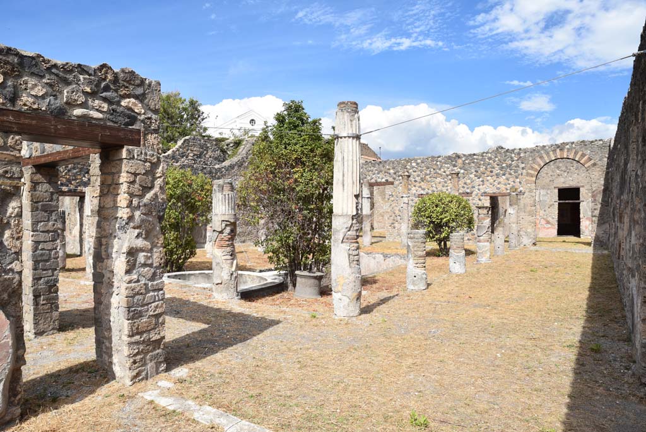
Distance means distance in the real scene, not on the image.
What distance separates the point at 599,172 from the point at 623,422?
18517 mm

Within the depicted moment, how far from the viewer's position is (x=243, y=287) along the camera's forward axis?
34.8 feet

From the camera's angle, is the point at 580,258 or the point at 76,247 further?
the point at 76,247

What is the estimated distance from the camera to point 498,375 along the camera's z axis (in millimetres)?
4688

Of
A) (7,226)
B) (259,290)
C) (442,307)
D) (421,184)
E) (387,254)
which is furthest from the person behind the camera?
(421,184)

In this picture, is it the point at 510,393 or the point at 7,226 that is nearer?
the point at 7,226

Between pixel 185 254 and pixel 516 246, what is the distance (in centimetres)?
1348

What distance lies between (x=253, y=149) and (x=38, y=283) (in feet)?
19.6

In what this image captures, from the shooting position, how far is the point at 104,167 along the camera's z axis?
444 cm

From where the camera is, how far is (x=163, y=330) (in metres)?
4.57

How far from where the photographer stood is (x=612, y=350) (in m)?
5.31

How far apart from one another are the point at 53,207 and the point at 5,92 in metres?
3.16

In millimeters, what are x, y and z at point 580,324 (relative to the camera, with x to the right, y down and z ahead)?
(3970, 1681, 6551)

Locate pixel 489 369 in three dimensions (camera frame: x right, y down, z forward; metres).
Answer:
(1.91, 1.76, 4.88)

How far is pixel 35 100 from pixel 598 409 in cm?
566

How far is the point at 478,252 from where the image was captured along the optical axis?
1403 centimetres

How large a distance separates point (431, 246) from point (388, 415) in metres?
16.5

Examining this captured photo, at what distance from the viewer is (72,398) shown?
4047 mm

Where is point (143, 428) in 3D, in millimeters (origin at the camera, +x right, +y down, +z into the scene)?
(-1478, 1748, 3492)

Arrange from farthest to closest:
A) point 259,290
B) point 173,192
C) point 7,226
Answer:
point 173,192
point 259,290
point 7,226

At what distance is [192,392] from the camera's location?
418 centimetres

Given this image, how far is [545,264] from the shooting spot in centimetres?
1288
